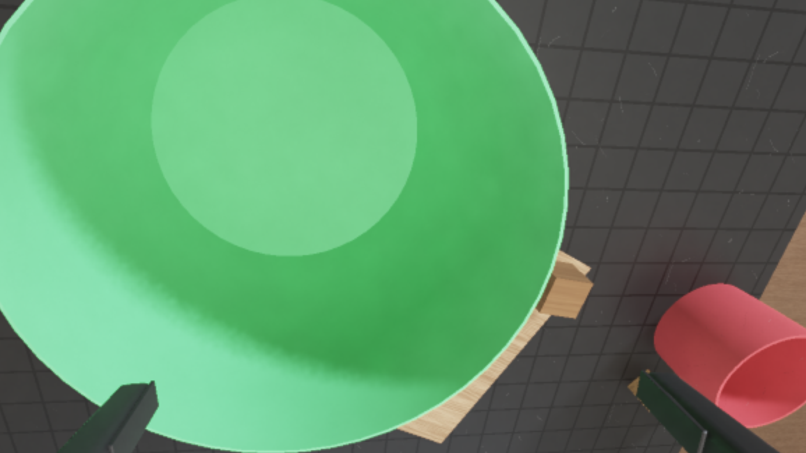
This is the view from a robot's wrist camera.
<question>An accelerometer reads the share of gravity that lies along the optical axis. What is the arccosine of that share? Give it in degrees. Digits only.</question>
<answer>28</answer>
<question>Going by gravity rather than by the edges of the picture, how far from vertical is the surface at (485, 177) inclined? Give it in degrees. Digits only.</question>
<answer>6</answer>
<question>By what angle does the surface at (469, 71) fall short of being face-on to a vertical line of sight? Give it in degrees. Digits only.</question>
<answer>84</answer>
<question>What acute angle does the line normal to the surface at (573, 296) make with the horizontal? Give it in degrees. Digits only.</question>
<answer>90</answer>
